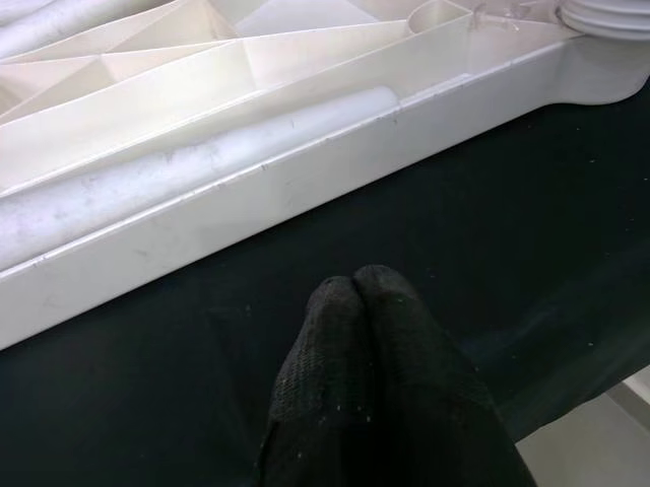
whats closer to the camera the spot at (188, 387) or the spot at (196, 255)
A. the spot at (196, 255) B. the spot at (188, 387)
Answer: B
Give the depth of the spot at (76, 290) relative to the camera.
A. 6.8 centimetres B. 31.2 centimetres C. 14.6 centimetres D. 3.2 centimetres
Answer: C
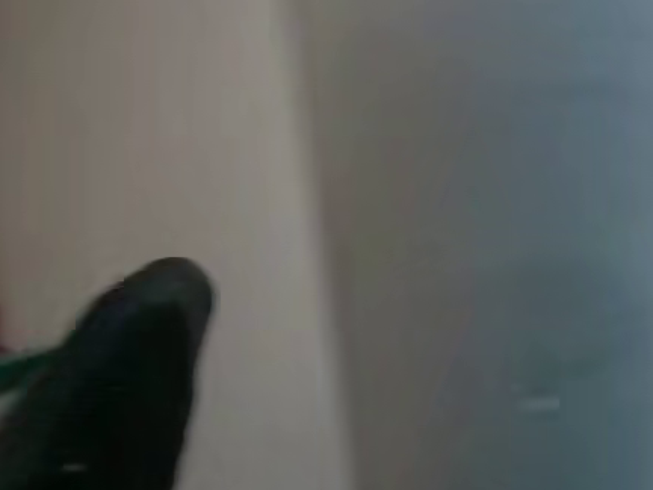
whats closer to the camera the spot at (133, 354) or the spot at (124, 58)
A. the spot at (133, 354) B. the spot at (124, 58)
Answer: A
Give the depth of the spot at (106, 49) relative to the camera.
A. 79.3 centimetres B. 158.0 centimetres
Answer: A
